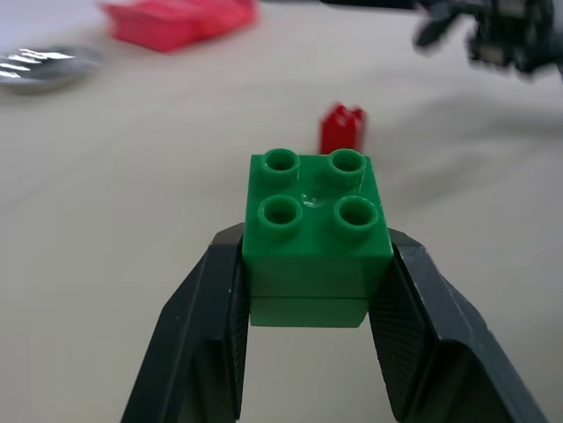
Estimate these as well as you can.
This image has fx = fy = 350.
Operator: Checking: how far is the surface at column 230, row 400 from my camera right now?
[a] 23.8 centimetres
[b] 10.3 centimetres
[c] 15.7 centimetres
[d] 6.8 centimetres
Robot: [d] 6.8 centimetres
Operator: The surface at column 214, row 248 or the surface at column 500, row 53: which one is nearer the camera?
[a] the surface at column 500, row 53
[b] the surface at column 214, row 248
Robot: [b] the surface at column 214, row 248
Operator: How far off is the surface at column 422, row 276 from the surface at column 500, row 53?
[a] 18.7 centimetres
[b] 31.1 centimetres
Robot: [b] 31.1 centimetres
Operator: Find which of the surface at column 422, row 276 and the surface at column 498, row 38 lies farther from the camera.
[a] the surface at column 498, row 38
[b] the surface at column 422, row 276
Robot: [a] the surface at column 498, row 38
